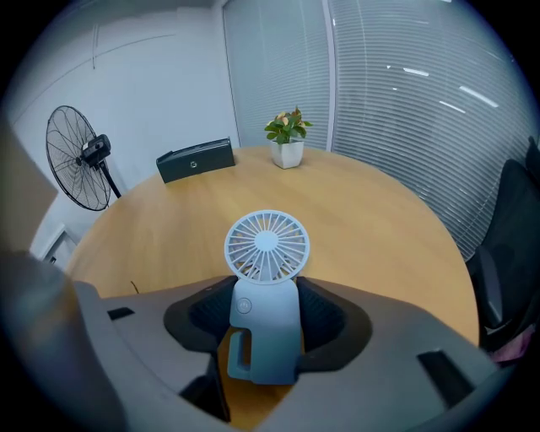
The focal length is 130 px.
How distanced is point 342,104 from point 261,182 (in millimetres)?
699

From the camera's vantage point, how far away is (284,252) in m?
0.10

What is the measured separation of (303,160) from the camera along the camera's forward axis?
0.38 metres

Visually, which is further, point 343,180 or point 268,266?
point 343,180

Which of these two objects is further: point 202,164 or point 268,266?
point 202,164

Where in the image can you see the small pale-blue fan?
(265, 247)

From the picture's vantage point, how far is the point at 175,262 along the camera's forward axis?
0.439ft

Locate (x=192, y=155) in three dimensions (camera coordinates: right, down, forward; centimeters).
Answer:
(-22.8, -17.3, 32.9)

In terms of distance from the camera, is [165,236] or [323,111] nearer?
[165,236]

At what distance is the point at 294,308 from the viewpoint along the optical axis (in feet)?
0.26

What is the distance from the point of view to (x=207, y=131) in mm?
1205

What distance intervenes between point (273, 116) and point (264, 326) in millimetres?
1170

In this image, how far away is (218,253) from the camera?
14.4 cm

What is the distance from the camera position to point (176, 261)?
136mm

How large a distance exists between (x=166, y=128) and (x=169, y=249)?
5.063ft

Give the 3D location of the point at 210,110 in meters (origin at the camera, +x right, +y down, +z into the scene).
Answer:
(-0.644, -1.129, 1.105)

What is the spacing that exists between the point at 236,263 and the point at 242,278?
13 mm

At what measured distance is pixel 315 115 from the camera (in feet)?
2.12
